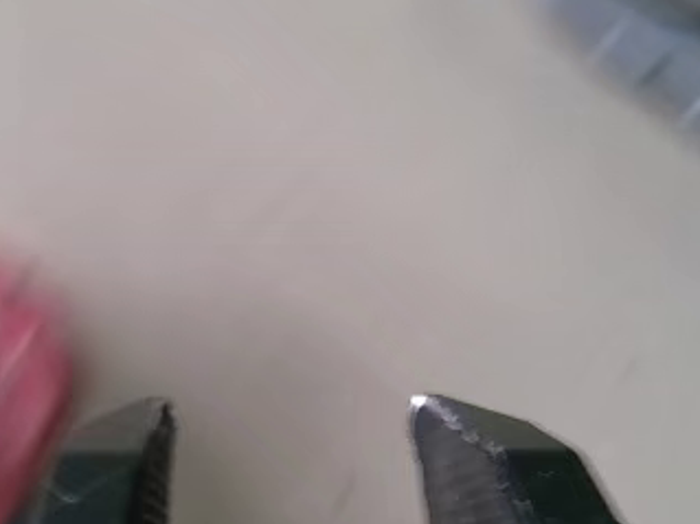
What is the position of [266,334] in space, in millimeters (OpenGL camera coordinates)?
(-17, -14, -171)

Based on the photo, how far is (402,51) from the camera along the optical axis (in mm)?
214

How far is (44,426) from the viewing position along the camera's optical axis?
0.141m

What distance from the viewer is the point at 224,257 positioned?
17.9cm

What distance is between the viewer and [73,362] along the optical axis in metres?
0.160

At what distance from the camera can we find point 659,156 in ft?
0.700

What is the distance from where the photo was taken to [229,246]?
18.1 cm

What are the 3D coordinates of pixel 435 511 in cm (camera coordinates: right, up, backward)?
(0.9, -2.7, -9.3)

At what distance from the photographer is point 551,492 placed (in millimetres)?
73

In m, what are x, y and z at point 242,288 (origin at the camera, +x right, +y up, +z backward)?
(-0.022, -0.005, -0.176)

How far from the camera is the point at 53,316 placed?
0.488 ft

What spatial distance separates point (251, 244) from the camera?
182 mm
